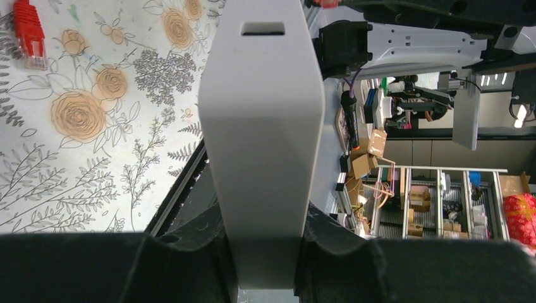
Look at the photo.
Is the red plug at pixel [28, 29] to the gripper's left or to its right?
a: left b: right
=> a
how much further does the gripper need to advance to be level with the red plug at pixel [28, 29]
a: 40.0 inches b: 4.0 inches c: 8.7 inches d: 18.6 inches
=> b
